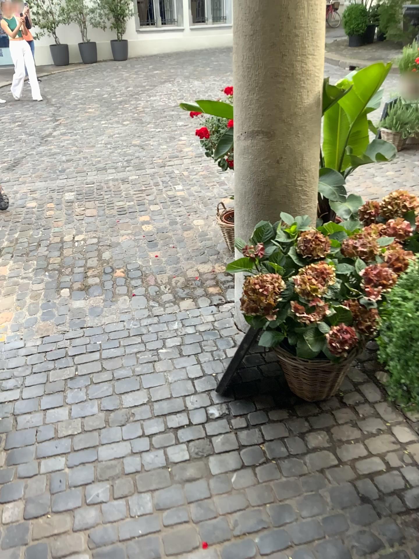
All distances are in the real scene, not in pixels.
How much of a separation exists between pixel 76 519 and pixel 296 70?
1804 mm

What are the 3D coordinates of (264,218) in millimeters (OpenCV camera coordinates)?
(247, -245, 2062)

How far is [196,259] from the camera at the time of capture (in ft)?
10.6

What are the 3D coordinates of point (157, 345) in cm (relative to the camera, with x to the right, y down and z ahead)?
(-27, 37, 240)

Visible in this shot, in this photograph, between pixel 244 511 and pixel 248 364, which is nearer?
pixel 244 511

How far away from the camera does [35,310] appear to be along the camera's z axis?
9.17 feet

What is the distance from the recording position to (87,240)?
11.9 feet

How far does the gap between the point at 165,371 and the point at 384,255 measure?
3.67 feet

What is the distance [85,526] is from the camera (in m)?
1.54

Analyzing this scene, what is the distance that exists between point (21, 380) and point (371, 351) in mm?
1607

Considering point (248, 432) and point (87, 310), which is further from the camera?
point (87, 310)

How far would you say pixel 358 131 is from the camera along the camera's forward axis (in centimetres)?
251

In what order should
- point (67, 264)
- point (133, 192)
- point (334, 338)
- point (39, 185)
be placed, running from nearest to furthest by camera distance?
point (334, 338), point (67, 264), point (133, 192), point (39, 185)

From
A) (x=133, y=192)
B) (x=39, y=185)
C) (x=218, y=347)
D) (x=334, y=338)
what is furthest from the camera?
(x=39, y=185)

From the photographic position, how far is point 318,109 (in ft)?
6.40

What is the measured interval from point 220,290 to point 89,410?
1159 mm

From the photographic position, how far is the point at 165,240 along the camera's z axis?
3523 millimetres

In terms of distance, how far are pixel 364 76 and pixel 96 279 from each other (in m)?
1.99

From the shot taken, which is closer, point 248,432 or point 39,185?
point 248,432

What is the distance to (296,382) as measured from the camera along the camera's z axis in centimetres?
193

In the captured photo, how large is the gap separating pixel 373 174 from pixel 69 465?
11.0 feet

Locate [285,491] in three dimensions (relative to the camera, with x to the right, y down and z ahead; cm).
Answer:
(27, 76, 162)

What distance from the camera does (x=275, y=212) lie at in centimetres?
205
